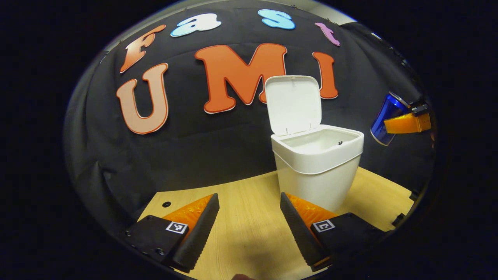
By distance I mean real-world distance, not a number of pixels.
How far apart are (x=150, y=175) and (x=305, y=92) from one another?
2.420 ft

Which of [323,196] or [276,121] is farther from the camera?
[276,121]

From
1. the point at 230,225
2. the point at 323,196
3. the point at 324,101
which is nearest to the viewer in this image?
the point at 323,196

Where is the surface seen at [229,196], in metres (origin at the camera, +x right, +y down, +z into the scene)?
(-0.085, 0.263, 0.478)

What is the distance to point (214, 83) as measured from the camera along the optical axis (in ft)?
1.23

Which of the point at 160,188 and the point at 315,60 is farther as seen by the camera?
the point at 160,188

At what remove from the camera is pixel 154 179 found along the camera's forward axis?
1.495 feet

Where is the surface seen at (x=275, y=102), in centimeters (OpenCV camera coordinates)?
(7.2, -12.7, 32.7)

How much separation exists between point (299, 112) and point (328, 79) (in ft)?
1.20

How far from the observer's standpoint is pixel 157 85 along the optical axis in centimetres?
31.1

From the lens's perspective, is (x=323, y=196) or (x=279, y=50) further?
(x=279, y=50)

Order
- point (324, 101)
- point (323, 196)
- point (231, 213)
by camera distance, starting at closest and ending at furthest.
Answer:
1. point (323, 196)
2. point (231, 213)
3. point (324, 101)

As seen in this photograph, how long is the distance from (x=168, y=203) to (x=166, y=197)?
0.05 meters

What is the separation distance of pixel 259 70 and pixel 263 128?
10.23 inches

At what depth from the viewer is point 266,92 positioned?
316 mm

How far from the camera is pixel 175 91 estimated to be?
0.35 meters

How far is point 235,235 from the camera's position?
275mm

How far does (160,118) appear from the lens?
0.36m

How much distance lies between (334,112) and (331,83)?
0.577ft

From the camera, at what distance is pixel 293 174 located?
9.50 inches

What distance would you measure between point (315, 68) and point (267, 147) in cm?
48.5

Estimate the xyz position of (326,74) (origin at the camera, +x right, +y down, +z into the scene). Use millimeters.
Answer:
(375, -379, 435)

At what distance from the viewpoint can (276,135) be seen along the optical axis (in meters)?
0.36
